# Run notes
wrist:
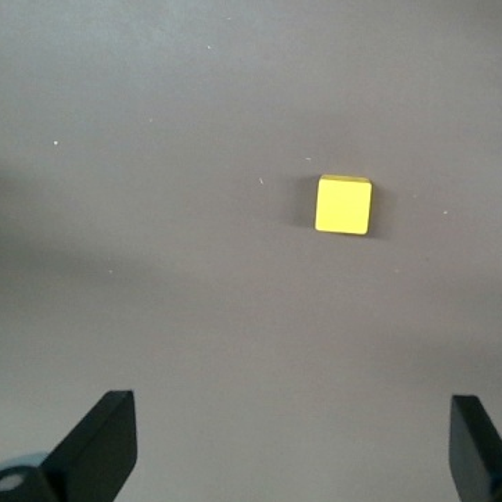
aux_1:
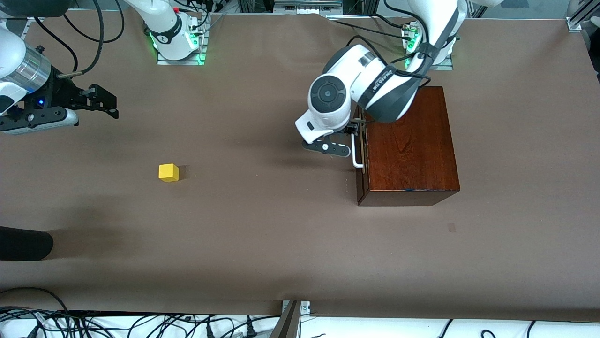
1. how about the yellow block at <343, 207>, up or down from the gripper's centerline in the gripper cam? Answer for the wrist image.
up
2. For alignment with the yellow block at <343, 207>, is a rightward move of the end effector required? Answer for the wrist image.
yes
